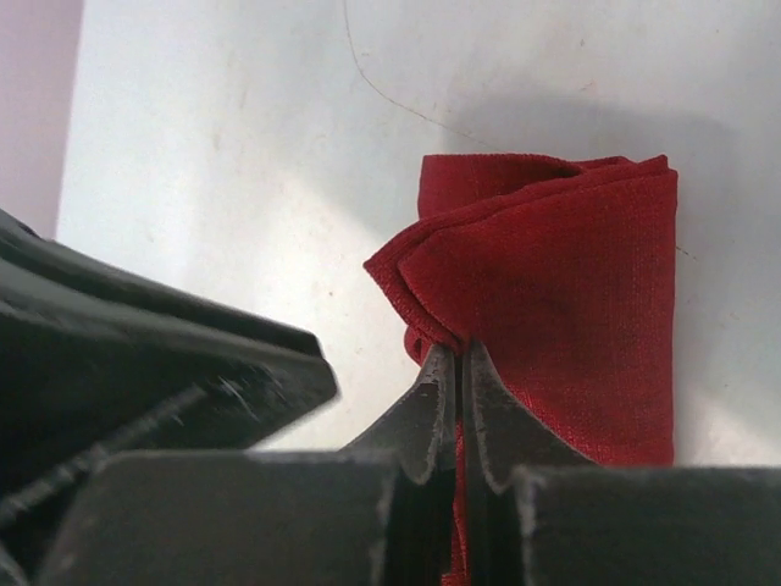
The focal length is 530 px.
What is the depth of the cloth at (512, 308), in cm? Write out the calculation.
Real span ~ 7.1 cm
Edge pixels: (394, 307), (673, 311)
Span in the image = sqrt((673 - 394)**2 + (311 - 307)**2) = 279 px
Distance = focal length * real span / span in the image = 530 * 7.1 / 279 = 13.5 cm
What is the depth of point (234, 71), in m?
0.250
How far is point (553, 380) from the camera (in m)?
0.134
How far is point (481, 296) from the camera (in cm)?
12.8
